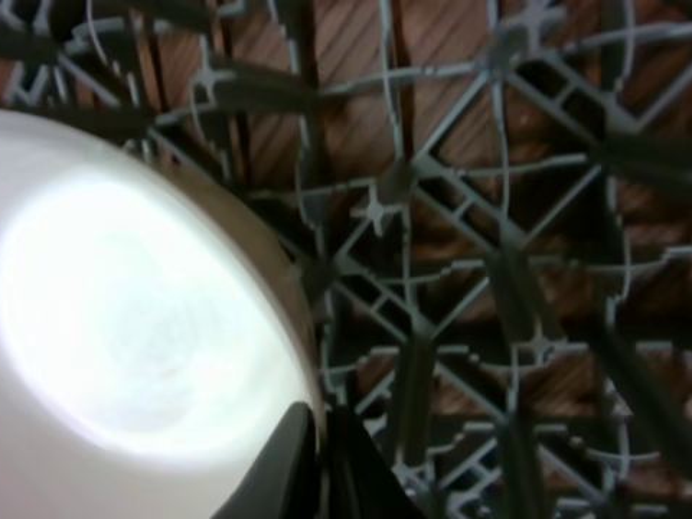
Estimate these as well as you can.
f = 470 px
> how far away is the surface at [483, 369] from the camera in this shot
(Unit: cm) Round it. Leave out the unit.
20
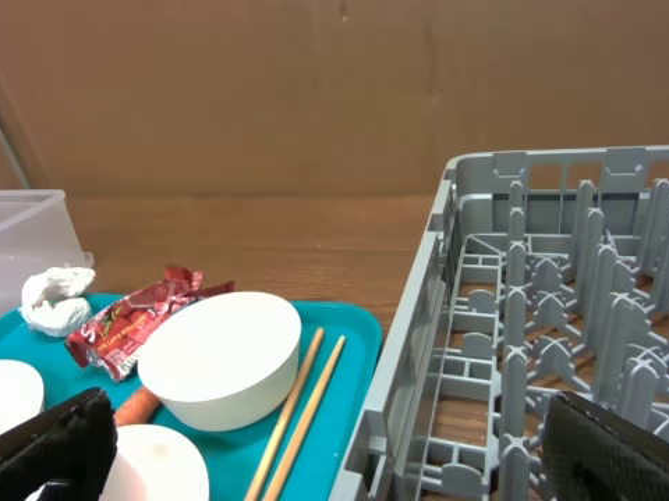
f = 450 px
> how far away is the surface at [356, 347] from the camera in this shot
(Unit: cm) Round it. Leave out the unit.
37
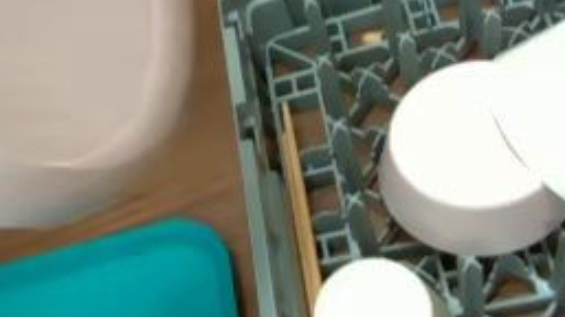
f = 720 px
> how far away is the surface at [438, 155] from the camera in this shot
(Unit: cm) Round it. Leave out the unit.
41
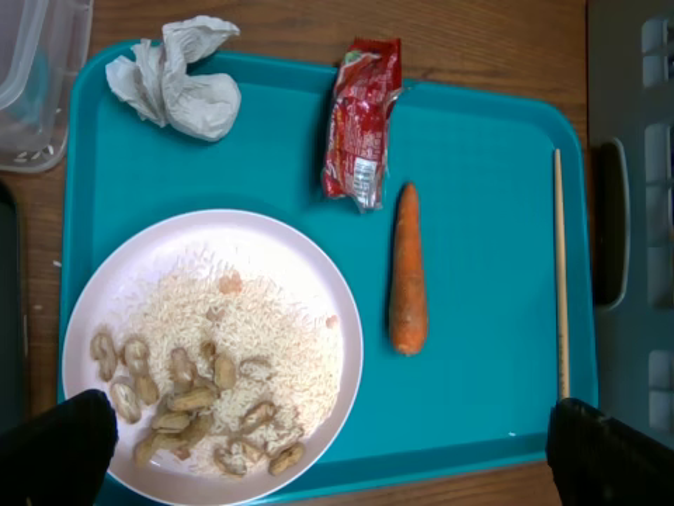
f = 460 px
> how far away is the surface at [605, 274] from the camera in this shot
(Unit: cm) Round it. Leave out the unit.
41
